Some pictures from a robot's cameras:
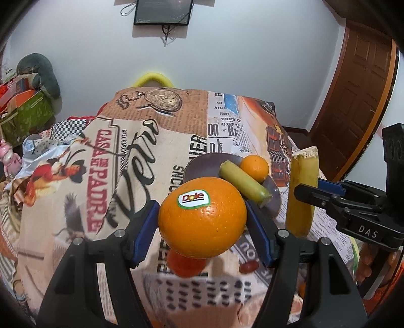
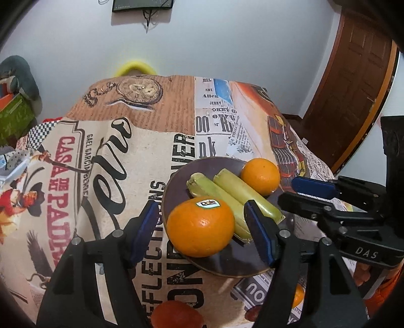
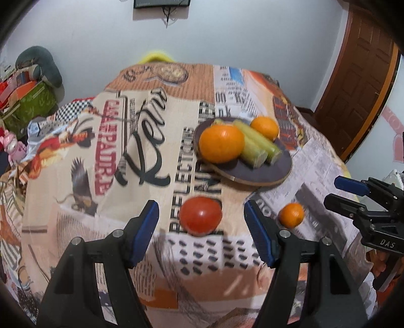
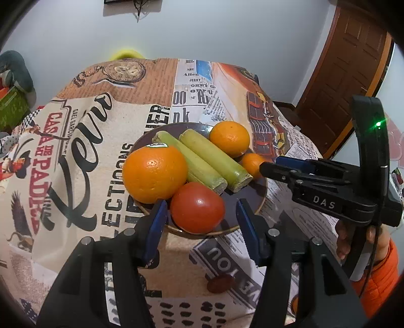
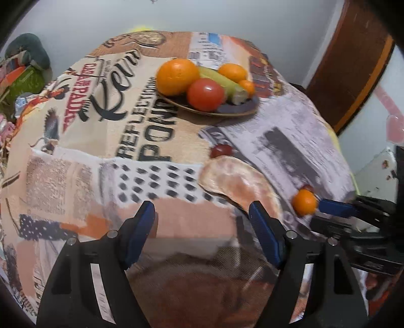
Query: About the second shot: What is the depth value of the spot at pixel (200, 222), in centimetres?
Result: Around 12.2 cm.
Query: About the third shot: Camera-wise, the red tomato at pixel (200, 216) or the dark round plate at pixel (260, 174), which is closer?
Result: The red tomato.
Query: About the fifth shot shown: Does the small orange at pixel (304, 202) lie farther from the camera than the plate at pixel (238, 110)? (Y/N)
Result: N.
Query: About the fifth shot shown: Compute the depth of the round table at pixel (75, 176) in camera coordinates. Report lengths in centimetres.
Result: Around 12.9 cm.
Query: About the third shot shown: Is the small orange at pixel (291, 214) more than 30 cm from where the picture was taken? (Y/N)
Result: N.
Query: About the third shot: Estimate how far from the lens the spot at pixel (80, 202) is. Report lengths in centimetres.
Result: Around 17.5 cm.
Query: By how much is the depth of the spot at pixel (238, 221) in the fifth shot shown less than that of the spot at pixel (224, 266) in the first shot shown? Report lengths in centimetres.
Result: 4.2 cm.
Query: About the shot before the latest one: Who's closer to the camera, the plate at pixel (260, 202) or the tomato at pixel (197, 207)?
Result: The tomato.
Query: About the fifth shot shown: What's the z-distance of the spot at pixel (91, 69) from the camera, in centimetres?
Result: Around 25.9 cm.
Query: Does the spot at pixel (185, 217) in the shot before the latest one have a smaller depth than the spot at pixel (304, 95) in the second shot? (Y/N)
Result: Y.
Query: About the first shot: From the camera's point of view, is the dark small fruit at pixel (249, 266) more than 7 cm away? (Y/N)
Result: Y.
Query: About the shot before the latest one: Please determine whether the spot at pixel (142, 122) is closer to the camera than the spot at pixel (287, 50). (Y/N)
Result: Y.
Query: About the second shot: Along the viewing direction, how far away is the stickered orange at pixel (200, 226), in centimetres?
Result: Around 12.0 cm.
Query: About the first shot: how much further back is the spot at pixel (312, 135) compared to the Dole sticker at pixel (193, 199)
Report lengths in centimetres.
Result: Around 174.2 cm.
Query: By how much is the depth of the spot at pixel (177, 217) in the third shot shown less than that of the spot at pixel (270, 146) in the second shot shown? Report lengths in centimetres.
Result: 13.6 cm.
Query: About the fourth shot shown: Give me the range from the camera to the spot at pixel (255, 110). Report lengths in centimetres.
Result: Around 36.5 cm.
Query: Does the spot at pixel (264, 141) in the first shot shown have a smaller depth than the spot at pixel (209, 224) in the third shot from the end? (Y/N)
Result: N.
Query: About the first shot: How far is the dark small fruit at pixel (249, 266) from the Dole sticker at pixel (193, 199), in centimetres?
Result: Around 16.5 cm.
